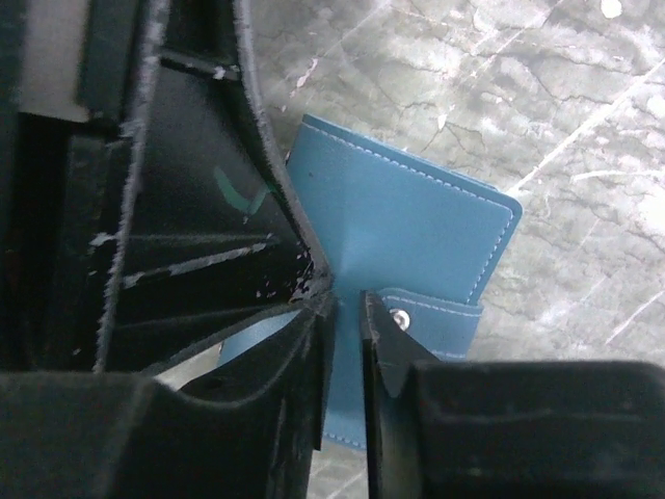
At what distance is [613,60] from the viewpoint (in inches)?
5.92

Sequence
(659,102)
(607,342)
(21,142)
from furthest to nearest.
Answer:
(607,342), (659,102), (21,142)

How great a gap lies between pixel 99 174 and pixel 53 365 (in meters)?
0.033

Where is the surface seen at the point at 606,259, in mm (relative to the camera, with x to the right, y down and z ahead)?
(107, 4, 169)

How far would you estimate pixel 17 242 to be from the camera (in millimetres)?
70

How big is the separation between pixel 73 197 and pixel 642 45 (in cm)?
17.9

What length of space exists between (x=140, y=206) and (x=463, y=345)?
0.378ft

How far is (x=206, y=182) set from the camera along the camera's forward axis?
3.81 inches

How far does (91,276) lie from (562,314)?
16.6cm

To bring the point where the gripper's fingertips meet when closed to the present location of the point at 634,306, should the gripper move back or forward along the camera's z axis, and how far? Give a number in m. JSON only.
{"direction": "forward", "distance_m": 0.025}

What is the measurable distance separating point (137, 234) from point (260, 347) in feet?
0.110

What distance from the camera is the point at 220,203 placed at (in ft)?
0.334

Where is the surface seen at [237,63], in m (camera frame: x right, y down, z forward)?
(-0.017, -0.033, 0.080)

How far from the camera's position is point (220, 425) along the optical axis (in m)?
0.047

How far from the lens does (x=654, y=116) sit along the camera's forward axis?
15.5 centimetres

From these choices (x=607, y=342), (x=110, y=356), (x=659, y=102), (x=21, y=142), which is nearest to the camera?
(x=21, y=142)

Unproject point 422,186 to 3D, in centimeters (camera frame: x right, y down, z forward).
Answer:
(2.9, -2.0, 14.3)

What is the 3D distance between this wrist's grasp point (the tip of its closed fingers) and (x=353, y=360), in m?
0.023

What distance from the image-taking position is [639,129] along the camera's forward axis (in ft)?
0.513

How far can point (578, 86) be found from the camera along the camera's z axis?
15.2 centimetres

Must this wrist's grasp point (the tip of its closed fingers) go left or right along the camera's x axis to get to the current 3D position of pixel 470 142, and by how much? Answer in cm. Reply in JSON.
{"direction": "right", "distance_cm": 4.5}

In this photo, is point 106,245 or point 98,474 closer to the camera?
point 98,474

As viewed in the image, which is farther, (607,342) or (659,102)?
(607,342)

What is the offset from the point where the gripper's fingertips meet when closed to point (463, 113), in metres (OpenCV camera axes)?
(0.042, -0.065, 0.005)

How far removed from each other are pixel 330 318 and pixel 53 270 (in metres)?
0.086

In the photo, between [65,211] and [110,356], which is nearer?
[65,211]

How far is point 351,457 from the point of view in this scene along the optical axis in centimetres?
18.9
